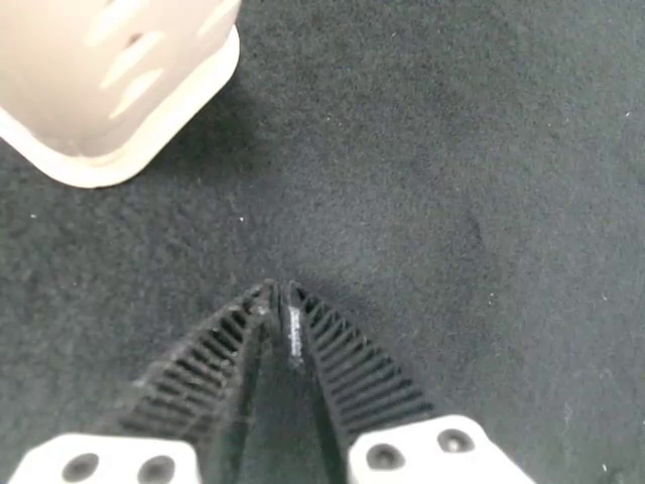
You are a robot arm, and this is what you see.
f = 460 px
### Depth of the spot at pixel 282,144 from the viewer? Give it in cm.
15.0

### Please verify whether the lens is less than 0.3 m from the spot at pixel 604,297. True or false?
True.

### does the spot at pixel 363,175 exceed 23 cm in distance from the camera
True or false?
False.

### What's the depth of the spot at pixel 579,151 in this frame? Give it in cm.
19.3

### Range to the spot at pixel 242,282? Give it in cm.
14.0

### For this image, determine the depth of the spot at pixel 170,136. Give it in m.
0.136

